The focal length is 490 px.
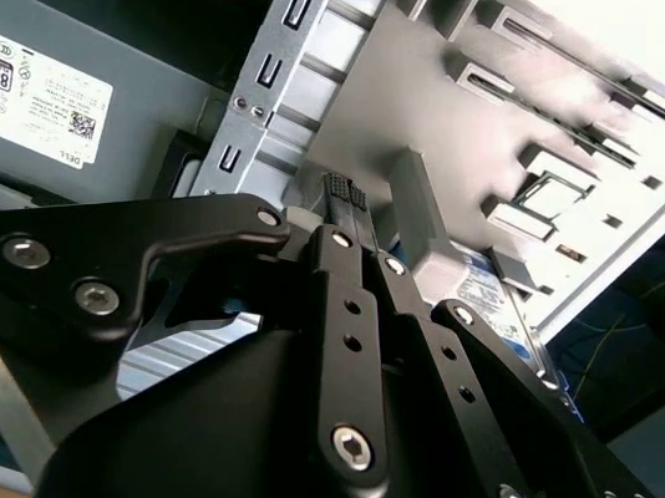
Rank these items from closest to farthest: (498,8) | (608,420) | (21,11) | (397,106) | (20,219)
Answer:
(20,219)
(21,11)
(498,8)
(397,106)
(608,420)

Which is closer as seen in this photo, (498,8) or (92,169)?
(92,169)

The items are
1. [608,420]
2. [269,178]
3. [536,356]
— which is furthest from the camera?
[608,420]

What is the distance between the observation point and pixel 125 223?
88 millimetres

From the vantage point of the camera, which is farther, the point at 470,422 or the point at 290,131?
the point at 290,131

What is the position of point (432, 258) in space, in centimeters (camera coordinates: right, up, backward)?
(5.0, -0.5, -25.0)

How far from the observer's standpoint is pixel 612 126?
1.169 ft

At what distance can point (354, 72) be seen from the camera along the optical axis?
335 mm

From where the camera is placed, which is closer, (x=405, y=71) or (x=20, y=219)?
(x=20, y=219)

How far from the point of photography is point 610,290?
145.1cm

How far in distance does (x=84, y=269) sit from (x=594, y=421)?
205.7 cm

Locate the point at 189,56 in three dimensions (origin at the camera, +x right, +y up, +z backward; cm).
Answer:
(-5.9, 8.0, -20.0)

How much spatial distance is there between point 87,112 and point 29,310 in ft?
0.506

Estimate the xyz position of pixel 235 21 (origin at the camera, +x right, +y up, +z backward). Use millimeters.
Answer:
(-55, 130, -275)

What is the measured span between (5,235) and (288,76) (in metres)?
0.120

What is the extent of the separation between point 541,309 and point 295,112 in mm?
286

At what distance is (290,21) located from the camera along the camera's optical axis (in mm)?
161

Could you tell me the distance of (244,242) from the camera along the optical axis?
4.17 inches

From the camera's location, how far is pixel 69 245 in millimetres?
77

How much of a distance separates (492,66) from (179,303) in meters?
0.300

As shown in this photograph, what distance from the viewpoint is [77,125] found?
19.6cm

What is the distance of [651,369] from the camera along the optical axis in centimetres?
163.9

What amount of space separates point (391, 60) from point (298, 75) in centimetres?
6.4
